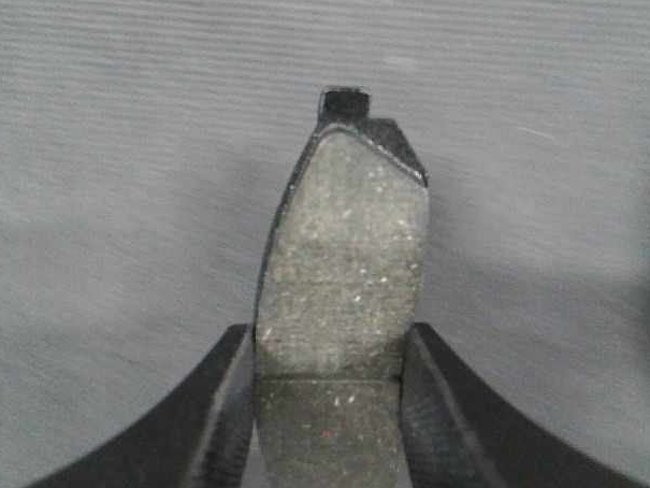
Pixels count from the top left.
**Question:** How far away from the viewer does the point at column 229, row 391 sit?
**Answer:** about 9.4 cm

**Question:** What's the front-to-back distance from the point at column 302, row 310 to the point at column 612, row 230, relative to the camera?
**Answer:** about 4.7 cm

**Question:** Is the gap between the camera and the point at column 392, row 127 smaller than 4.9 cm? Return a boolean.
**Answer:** false

